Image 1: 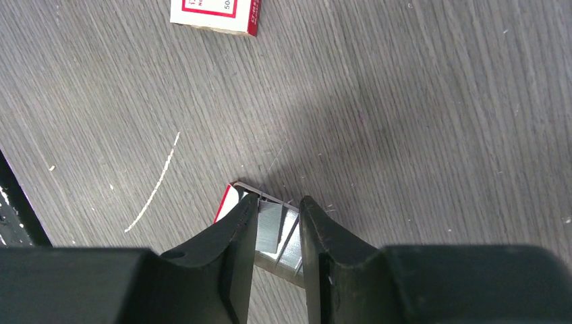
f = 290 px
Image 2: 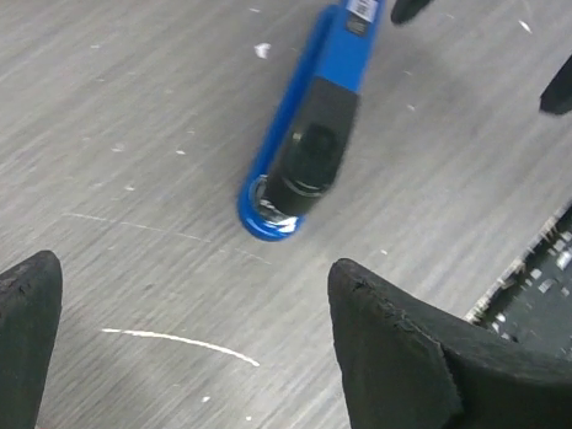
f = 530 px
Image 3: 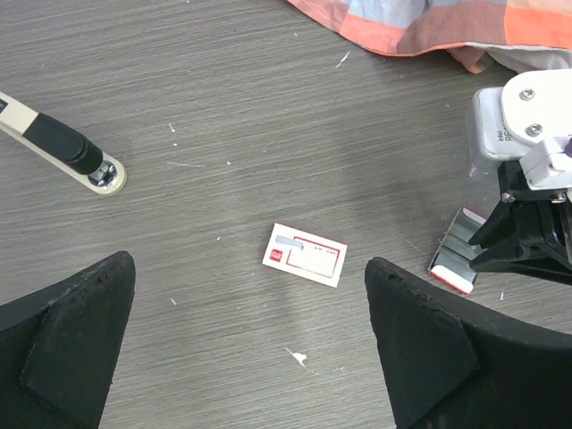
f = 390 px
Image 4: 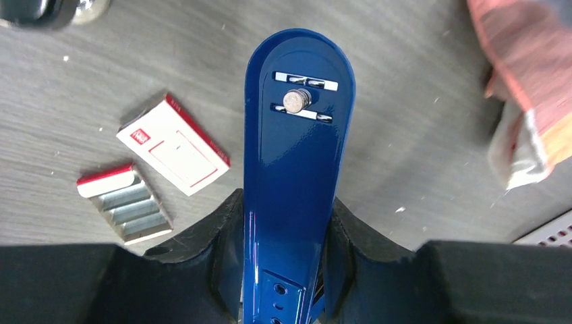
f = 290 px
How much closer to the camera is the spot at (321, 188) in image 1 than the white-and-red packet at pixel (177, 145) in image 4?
36 mm
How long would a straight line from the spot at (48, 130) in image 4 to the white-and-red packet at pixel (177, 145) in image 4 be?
About 77 mm
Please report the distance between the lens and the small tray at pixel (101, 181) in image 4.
About 197 mm
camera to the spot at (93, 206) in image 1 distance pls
About 189 mm
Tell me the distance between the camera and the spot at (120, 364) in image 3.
About 325 mm
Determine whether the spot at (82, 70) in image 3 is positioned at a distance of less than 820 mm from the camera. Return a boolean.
True
